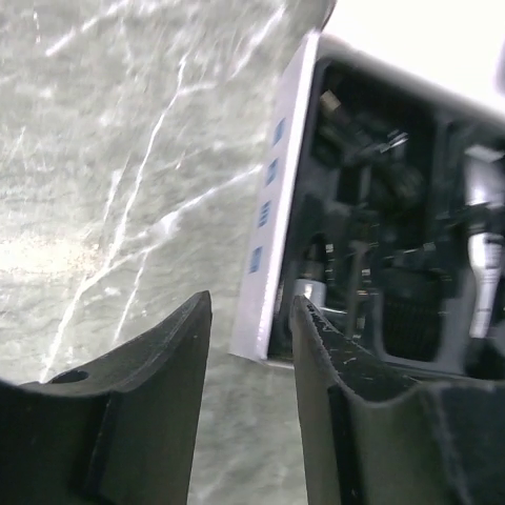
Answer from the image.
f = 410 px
What's the approach distance from the fingertips to the white box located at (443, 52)?
=> 0.218 metres
In the photo, does the white box appear to the left of the hand? Write 1 for yes and 0 for no.
=> 0
